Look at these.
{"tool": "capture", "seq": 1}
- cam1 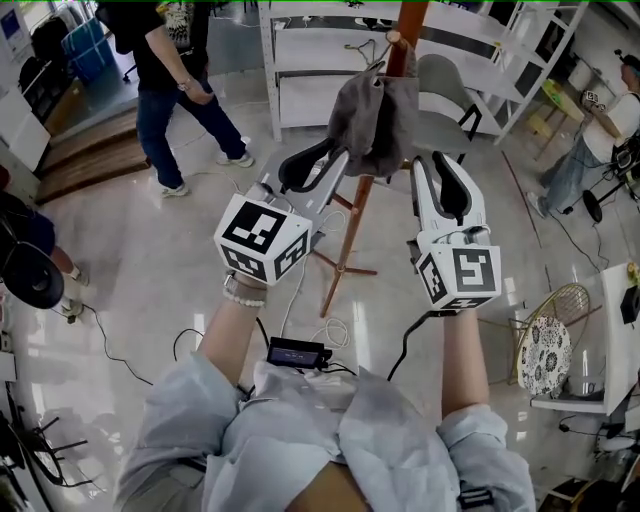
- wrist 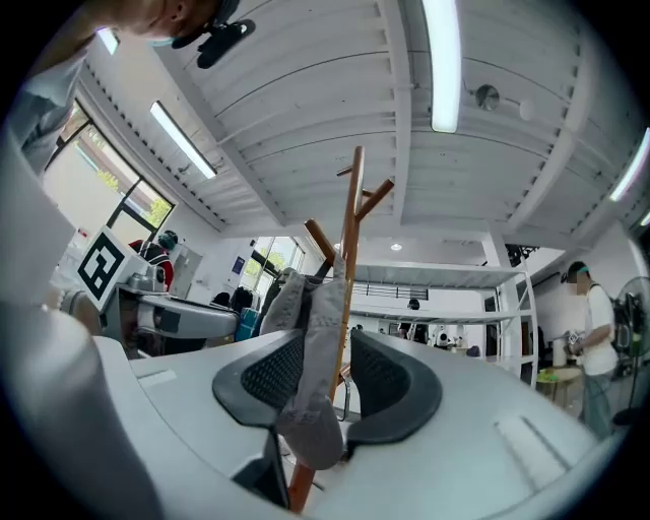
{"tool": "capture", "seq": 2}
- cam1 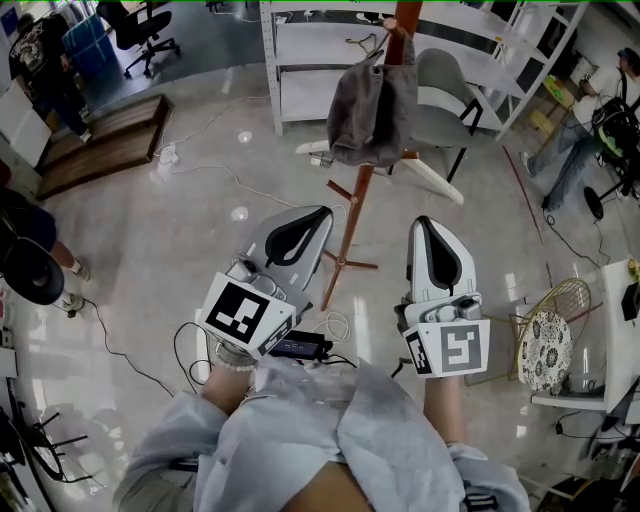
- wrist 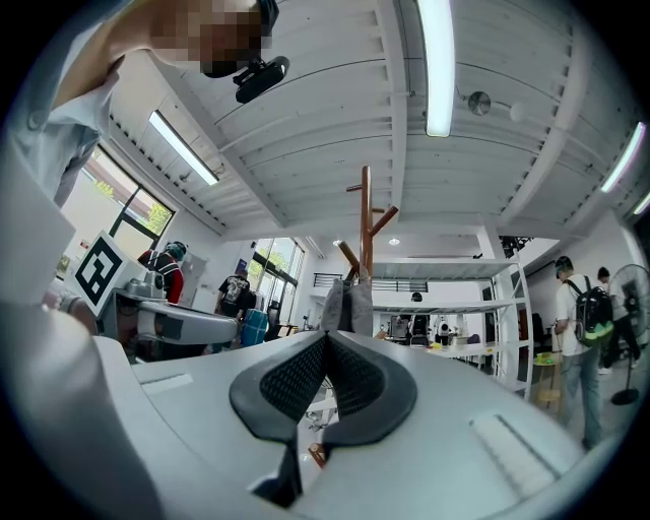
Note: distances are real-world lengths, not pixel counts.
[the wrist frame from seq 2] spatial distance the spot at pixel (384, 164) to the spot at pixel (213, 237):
3.83m
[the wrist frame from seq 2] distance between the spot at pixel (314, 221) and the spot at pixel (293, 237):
0.55m
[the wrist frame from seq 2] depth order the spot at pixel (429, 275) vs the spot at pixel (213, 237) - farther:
the spot at pixel (213, 237)
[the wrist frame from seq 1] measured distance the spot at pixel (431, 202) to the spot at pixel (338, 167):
1.32m
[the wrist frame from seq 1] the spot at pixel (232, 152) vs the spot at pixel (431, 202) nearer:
the spot at pixel (232, 152)
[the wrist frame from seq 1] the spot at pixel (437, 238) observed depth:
1.97m
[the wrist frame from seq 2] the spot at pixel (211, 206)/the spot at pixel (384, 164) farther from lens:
the spot at pixel (211, 206)
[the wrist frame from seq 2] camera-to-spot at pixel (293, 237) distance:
2.94m
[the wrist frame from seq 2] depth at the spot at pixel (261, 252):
4.20m
